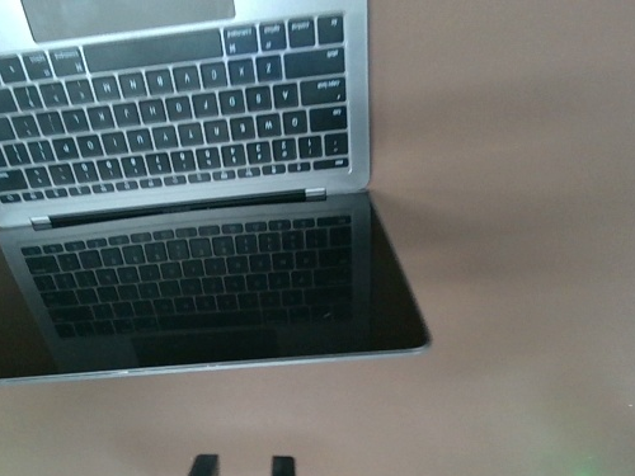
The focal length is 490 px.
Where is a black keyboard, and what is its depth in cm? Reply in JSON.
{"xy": [239, 102], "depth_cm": 34.1}
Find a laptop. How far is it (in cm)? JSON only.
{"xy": [165, 155], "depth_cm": 36.2}
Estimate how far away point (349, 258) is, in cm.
29.0
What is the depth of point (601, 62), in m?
0.33
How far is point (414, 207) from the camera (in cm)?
38.8
